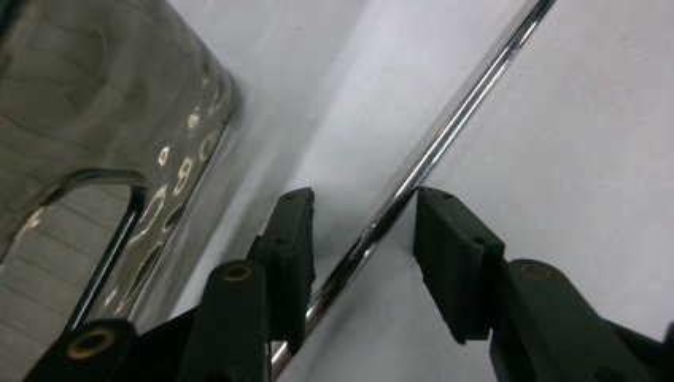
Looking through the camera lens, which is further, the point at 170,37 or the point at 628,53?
the point at 628,53

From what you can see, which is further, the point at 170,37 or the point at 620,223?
the point at 620,223

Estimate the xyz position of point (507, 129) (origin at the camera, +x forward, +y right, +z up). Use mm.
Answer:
(111, 55, 20)

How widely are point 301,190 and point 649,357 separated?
86mm

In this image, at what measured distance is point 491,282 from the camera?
0.070m

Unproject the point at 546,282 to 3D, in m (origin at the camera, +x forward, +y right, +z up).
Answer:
(0.063, 0.038, -0.017)

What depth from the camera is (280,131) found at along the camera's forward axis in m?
0.111

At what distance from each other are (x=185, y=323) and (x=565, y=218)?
0.374ft

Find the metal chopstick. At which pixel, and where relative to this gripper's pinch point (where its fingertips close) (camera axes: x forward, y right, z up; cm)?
(445,134), offset (-0.3, 2.5, 2.6)

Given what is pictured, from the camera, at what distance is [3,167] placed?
0.132 feet

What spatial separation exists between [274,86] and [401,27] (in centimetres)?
4.5

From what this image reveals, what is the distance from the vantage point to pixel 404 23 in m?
0.110

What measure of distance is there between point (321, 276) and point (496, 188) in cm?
6.3

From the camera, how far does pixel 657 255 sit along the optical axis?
0.367ft

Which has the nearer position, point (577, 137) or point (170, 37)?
point (170, 37)

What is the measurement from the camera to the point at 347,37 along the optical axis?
0.110m

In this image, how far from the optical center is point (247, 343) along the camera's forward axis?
0.051 meters

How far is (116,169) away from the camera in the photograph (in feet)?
0.205
